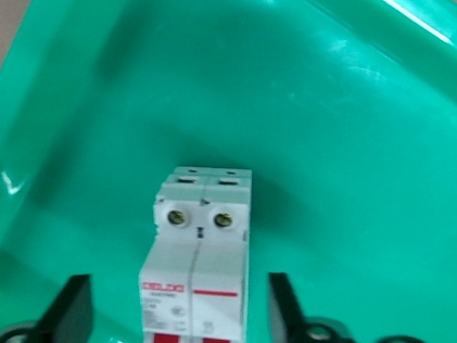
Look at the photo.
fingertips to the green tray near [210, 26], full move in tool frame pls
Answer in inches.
0.5 inches to the right; 4.1 inches up; 1.1 inches forward

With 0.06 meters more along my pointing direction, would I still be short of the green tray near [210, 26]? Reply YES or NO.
NO

